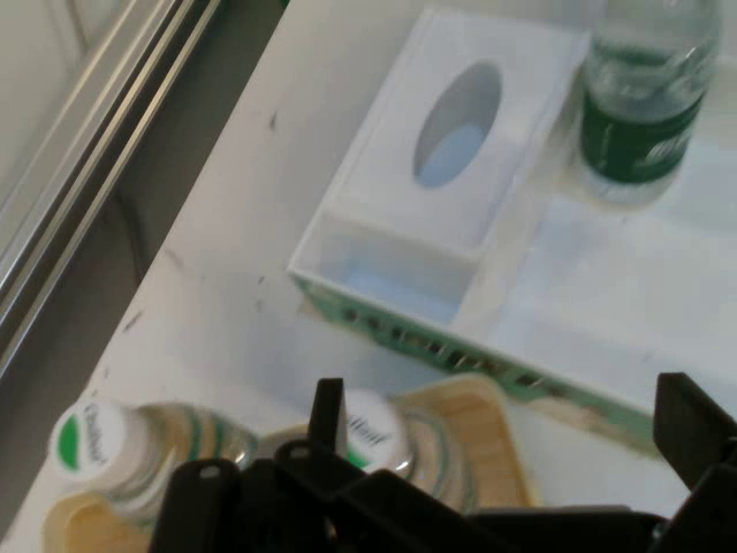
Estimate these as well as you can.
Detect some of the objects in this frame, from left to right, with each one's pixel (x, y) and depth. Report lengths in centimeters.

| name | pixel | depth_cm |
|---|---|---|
| plastic water bottle | [126, 455] | 26.0 |
| glass bottle with white cap | [413, 444] | 25.7 |
| white tissue box organizer | [420, 237] | 38.7 |
| wooden tray | [472, 406] | 41.9 |
| plastic water bottle | [650, 68] | 33.2 |

